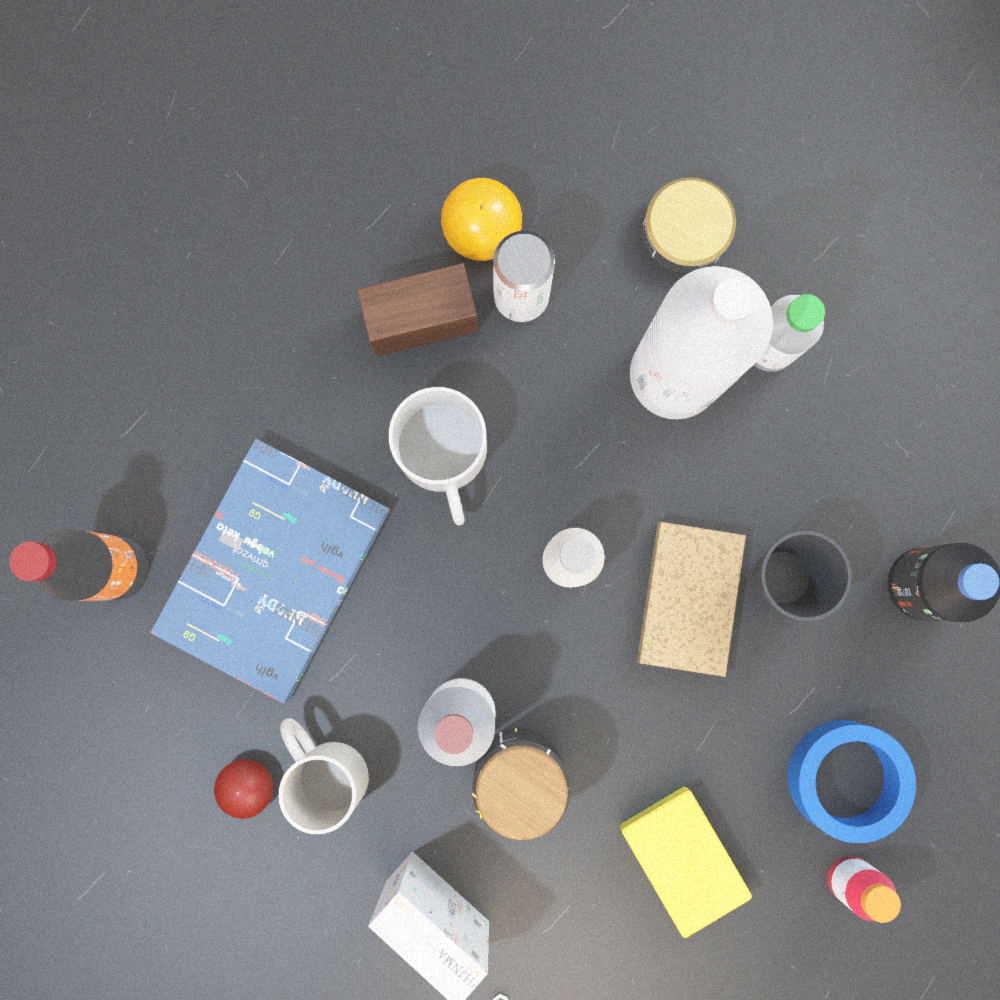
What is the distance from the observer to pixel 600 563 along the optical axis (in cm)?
113.8

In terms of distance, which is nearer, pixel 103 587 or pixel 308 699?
pixel 103 587

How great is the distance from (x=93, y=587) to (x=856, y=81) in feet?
2.81

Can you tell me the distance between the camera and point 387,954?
1.21 m

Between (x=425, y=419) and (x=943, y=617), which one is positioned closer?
(x=943, y=617)

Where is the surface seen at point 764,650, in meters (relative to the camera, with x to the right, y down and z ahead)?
(0.249, 0.142, 1.227)

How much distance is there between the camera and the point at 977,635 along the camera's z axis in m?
1.23

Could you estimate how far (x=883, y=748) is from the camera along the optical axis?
3.848ft

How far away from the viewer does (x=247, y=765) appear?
1180mm

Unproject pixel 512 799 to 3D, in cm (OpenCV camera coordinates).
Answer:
(1.0, 24.9, 108.5)

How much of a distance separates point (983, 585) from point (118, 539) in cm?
75.4

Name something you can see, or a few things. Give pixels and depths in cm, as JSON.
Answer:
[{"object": "box", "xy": [433, 928], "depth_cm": 104.1}]

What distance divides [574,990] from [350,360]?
2.049 ft

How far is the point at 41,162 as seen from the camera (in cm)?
126.2

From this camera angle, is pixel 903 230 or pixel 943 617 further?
pixel 903 230

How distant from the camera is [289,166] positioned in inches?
49.69

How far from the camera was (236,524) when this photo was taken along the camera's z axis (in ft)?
3.96

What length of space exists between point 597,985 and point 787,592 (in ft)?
1.33
